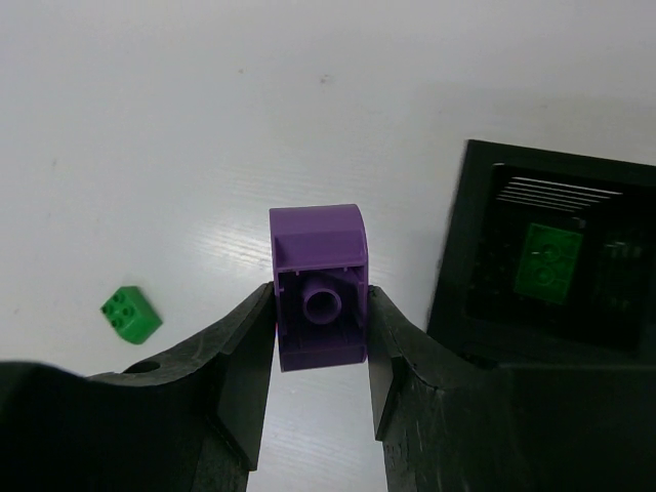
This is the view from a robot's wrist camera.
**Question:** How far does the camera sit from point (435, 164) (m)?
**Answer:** About 0.326 m

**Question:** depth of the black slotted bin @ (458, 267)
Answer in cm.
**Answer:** About 19.4 cm

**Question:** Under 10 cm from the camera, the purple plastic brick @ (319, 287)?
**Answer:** No

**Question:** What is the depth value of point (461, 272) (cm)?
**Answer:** About 19.3 cm

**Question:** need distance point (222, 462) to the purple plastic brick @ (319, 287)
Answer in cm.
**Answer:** About 6.8 cm

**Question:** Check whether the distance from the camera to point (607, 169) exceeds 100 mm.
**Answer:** Yes

